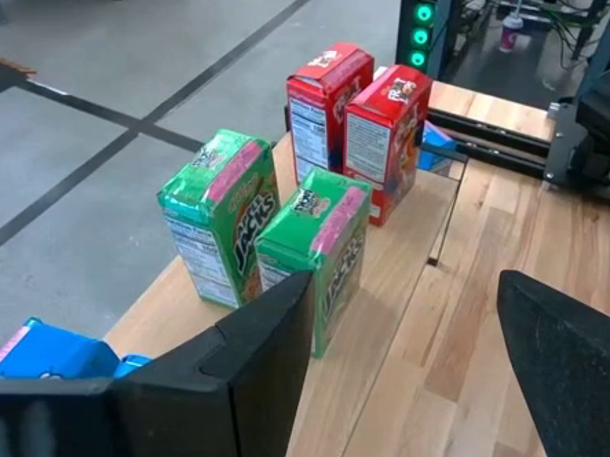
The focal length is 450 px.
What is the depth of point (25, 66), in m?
2.32
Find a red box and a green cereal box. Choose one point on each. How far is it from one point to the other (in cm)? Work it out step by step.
Red box: at (328, 81), depth ≈ 34.9 cm
Green cereal box: at (221, 203), depth ≈ 26.8 cm
Difference in the image plane ≈ 11.2 cm
Depth difference = 34.9 - 26.8 = 8.1 cm
Total distance = √(difference in the image plane² + depth difference²) = √(11.2² + 8.1²) = 13.8 cm
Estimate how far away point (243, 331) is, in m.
0.07
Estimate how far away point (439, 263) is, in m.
0.57
